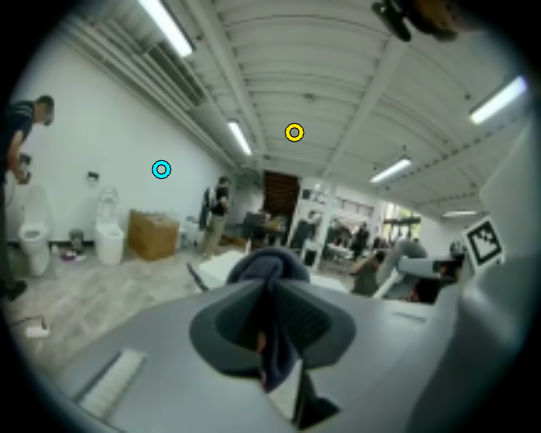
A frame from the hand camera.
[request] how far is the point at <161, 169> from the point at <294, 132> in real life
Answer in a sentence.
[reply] Measured point to point, the point at <294, 132> and the point at <161, 169> are 2.75 m apart.
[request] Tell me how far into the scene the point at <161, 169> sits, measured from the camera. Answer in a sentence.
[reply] The point at <161, 169> sits 2.01 m from the camera.
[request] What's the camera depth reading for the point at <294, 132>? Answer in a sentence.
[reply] The point at <294, 132> lies at roughly 2.25 m from the camera.
